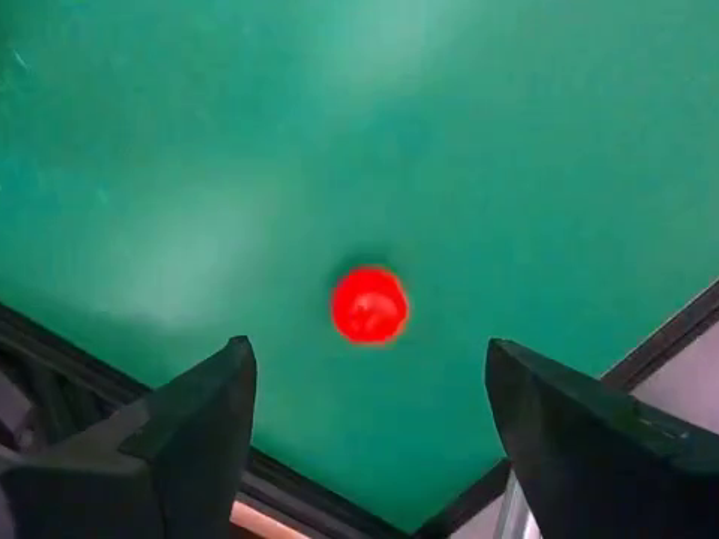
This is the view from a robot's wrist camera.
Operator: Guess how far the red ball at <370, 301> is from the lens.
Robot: The camera sees the red ball at <370, 301> at a depth of 7.8 in.
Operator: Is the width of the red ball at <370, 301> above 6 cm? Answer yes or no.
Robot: no
